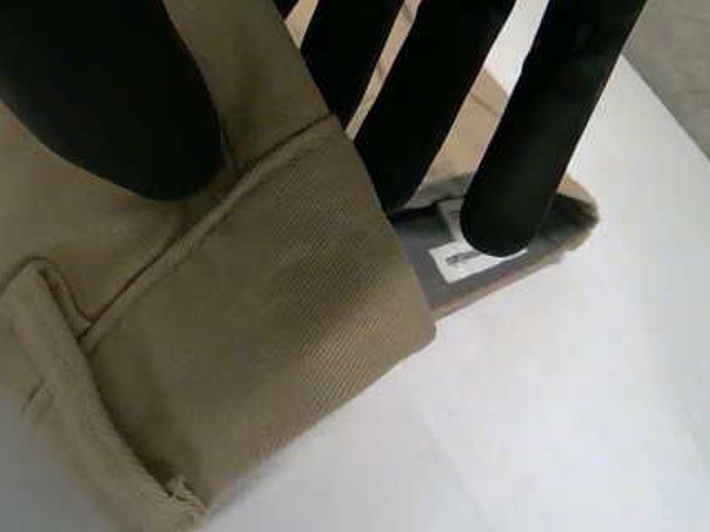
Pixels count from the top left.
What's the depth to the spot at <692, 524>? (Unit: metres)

Around 0.318 metres

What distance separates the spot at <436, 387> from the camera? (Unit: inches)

Around 10.1 inches

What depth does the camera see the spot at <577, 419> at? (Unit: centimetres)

Around 30.2 centimetres

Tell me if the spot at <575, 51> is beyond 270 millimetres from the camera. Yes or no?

No

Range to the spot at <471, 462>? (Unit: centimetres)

Around 24.9 centimetres

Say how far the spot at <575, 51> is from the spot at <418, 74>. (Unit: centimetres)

Around 3.0 centimetres

